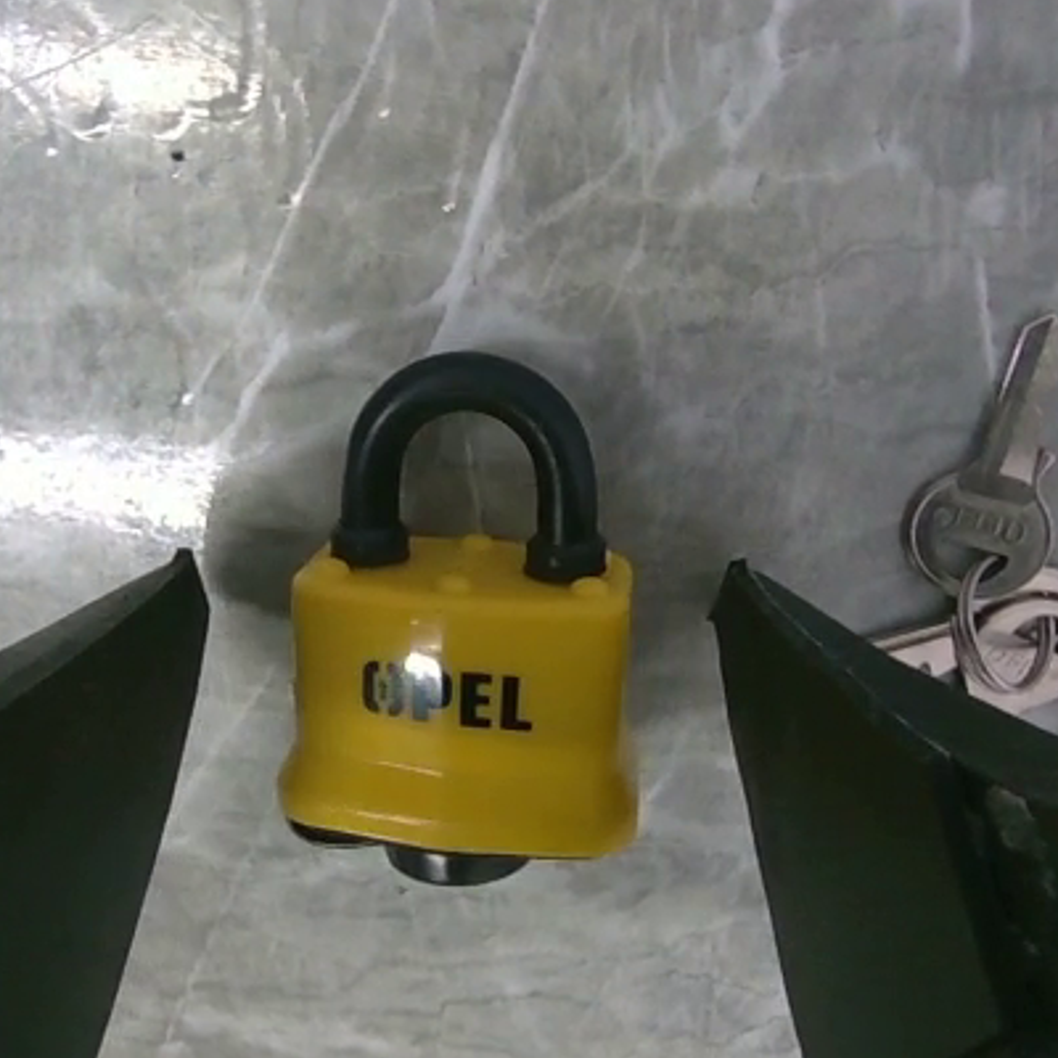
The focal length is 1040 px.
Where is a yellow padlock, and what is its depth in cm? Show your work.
Location: (458, 744)
Endpoints: (458, 353), (458, 882)
Apparent span = 882 − 353 = 529 px
True span ≈ 7.1 cm
Depth = focal length × true span ÷ apparent span = 1040 × 7.1 ÷ 529 = 14.0 cm
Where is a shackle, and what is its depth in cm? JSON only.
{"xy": [448, 384], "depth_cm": 13.2}
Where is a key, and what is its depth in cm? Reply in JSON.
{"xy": [987, 511], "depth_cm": 14.6}
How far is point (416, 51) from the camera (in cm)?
13.1
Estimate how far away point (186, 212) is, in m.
0.140
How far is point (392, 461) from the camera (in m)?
0.136
